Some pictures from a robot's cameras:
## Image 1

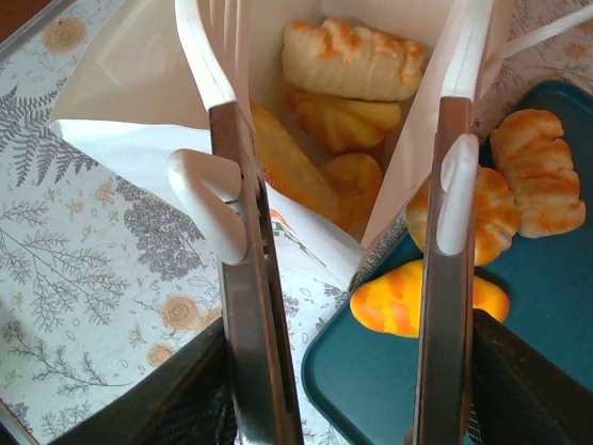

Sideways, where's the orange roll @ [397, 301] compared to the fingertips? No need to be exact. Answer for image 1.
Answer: right by 4 cm
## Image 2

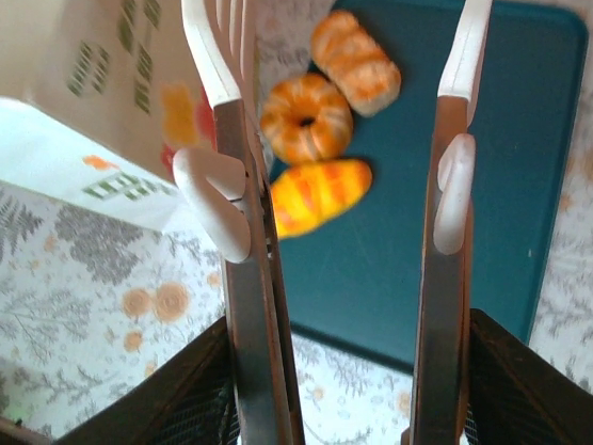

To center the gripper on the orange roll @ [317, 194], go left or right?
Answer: left
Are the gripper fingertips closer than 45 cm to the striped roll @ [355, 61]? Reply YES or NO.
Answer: YES
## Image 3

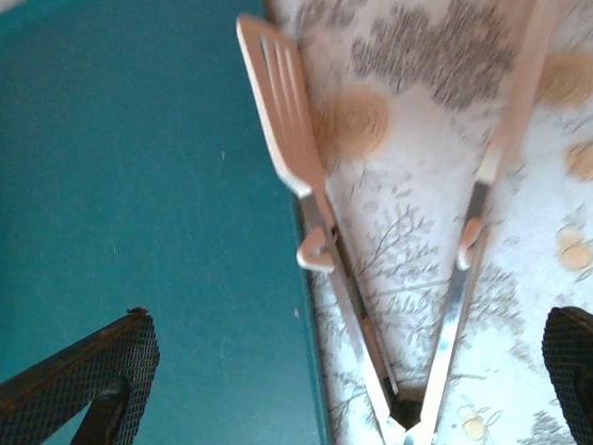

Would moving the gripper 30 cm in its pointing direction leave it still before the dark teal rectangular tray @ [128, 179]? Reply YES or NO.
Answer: NO
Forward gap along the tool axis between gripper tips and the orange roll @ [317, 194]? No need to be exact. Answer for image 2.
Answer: approximately 26 cm
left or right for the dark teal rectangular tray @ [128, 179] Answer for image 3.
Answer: left
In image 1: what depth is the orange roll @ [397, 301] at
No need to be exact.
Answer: approximately 32 cm
